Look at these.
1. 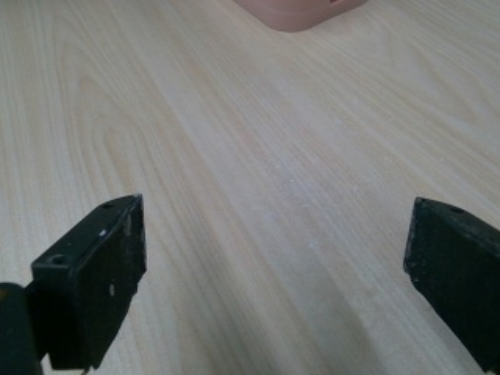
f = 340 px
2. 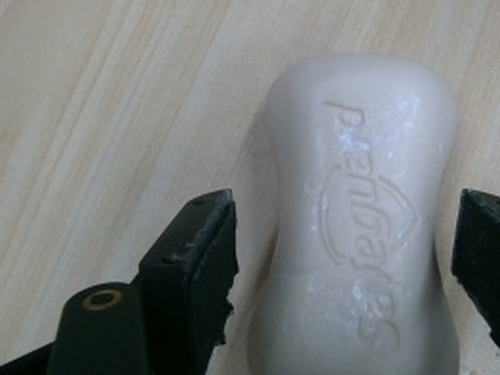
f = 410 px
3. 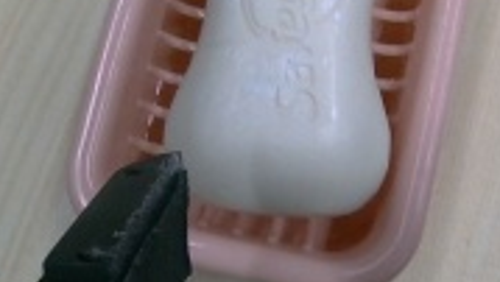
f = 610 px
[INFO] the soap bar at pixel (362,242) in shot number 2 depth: 3.6 inches.
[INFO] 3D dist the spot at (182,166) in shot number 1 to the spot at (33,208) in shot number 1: 2.8 inches.
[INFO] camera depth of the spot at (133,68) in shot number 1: 8.0 inches.
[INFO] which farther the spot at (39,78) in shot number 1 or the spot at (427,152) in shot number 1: The spot at (39,78) in shot number 1.
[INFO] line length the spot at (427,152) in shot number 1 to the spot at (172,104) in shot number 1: 5.2 inches.
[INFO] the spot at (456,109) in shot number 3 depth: 6.7 inches.
